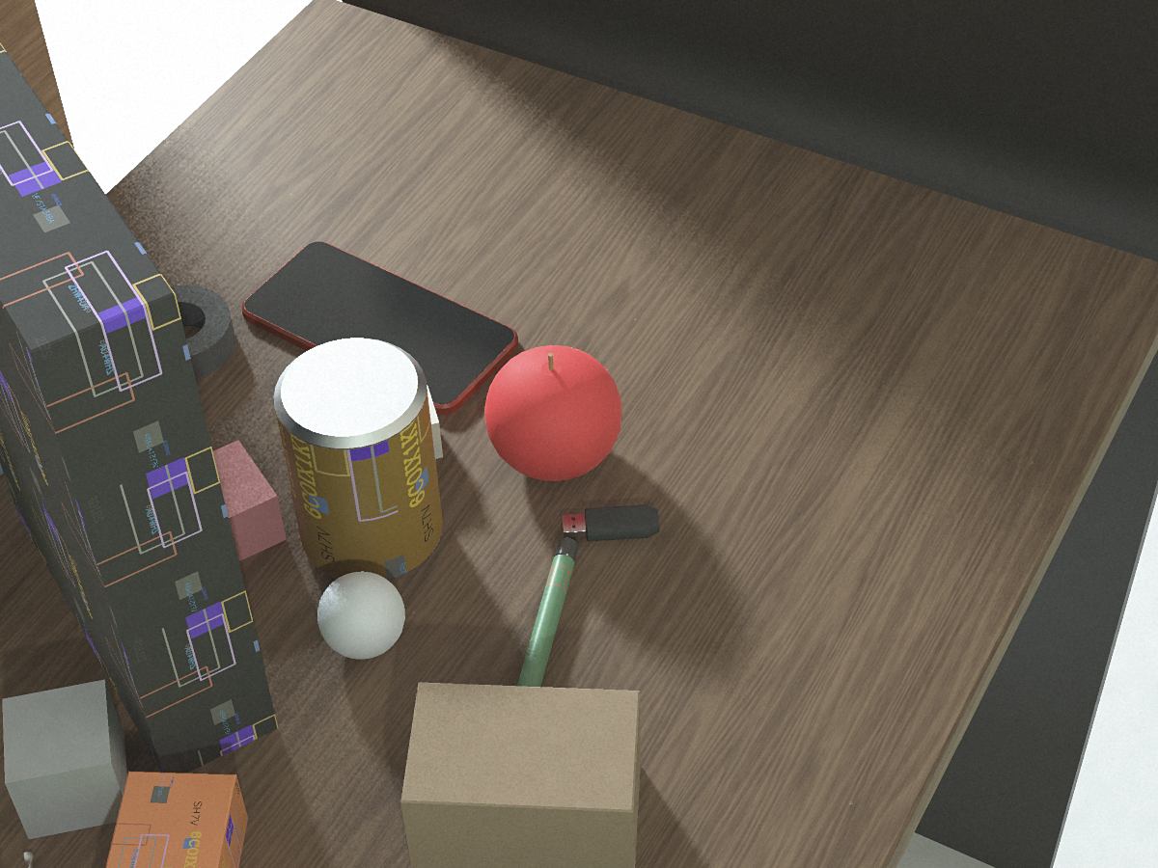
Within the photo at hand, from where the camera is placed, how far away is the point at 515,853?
897 mm

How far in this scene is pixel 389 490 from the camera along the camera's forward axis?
980 millimetres

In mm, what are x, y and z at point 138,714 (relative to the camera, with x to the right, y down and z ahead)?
(-204, 130, 938)

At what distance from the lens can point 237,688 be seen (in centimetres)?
93.5

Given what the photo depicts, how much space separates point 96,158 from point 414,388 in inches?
62.76

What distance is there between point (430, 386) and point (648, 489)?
0.454 feet

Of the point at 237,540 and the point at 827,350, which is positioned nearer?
the point at 237,540

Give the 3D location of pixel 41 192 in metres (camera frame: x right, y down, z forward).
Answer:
(-0.213, -0.096, 0.803)

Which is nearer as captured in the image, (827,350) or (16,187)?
(16,187)

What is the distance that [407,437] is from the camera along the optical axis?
0.966m

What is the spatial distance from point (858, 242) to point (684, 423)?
0.180 metres

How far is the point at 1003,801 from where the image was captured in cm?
168.8

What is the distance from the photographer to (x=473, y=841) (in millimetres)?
892

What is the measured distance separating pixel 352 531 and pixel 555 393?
125 millimetres

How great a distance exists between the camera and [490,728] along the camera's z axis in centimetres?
89.6

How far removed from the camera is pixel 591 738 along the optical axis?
892 millimetres

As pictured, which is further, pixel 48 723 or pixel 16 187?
pixel 48 723
